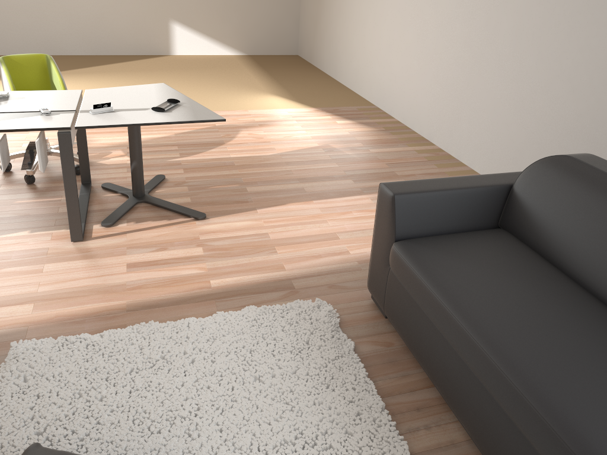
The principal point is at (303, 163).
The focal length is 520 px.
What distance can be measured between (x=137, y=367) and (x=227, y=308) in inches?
20.8

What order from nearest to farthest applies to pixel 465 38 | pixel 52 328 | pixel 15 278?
pixel 52 328 < pixel 15 278 < pixel 465 38

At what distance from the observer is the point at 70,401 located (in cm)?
193

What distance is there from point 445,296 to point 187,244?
1637 mm

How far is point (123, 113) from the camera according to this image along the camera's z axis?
119 inches

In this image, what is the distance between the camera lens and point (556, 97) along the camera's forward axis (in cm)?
348

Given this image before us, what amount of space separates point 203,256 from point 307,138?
2.19 metres

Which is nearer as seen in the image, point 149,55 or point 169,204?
point 169,204

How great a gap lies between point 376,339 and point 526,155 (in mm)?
2092

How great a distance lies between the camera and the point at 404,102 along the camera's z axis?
5.47 meters

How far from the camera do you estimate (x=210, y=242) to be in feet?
10.1

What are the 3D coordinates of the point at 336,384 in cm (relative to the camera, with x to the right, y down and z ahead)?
(13, 88, 207)

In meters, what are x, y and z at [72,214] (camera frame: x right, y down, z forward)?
(-1.30, 0.29, 2.93)

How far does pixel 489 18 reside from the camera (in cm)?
408

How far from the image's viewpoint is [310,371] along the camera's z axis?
2.12 metres

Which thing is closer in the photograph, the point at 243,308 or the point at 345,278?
the point at 243,308

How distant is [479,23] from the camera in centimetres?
421

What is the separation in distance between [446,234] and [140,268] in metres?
1.60

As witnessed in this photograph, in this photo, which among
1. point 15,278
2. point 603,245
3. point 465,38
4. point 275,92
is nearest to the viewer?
point 603,245

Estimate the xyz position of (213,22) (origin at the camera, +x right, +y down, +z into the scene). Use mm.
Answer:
(-1433, -2248, 8326)

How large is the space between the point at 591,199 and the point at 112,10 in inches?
292

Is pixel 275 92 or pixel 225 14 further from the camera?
pixel 225 14

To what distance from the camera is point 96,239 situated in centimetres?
304
